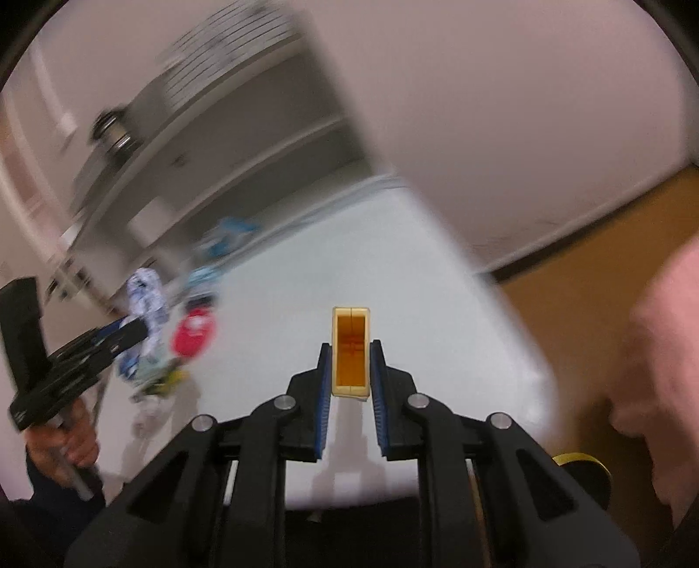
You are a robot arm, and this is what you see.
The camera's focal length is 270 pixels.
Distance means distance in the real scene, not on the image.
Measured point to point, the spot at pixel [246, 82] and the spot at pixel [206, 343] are 51.4 cm apart.
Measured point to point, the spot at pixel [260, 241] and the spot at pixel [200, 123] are 32.0 cm apart.
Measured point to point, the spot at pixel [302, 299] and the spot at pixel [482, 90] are 65.6 cm apart.
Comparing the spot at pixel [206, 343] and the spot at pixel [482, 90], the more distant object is the spot at pixel [482, 90].
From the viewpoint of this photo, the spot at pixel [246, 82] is 40.6 cm away.
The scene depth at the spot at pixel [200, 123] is 44.0 cm.
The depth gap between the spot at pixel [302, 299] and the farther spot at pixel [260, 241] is 16.9 cm.
